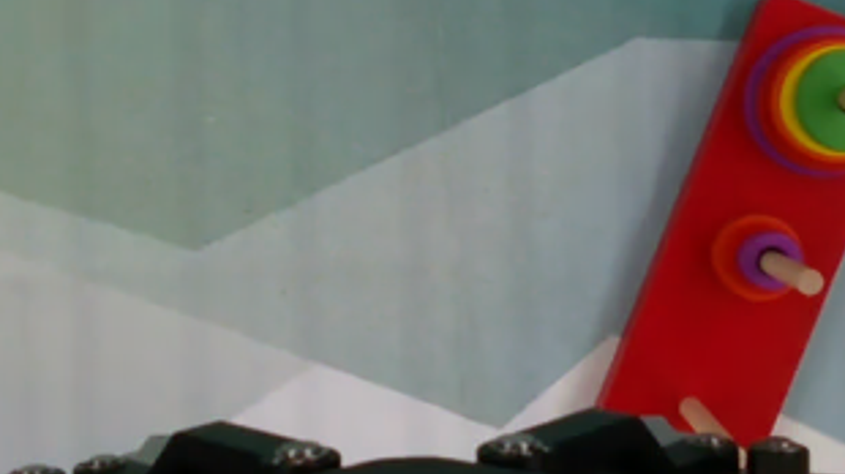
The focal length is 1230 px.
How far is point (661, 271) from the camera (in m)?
0.437
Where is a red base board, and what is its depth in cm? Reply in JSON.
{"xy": [712, 347], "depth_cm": 43.6}
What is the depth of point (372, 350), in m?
0.446
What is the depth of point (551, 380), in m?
0.447
